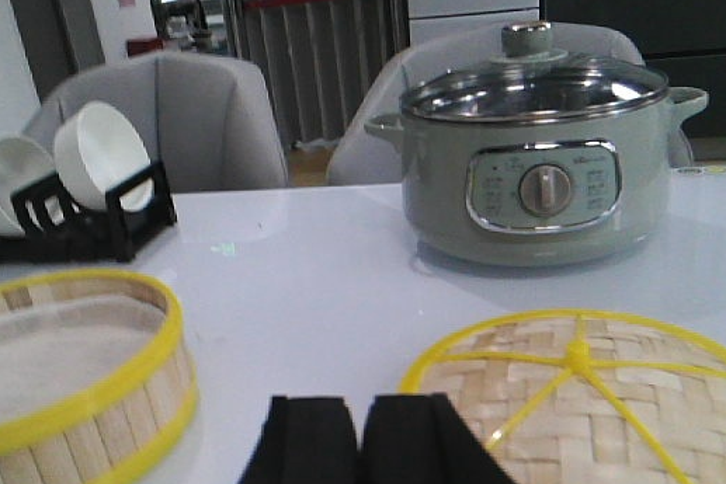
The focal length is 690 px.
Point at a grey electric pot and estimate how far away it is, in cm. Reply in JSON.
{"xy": [532, 149], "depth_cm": 54.3}
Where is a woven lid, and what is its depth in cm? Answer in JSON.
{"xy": [645, 434], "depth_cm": 35.5}
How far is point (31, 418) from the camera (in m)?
0.371
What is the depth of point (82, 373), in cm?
48.0
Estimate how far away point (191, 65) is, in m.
1.062
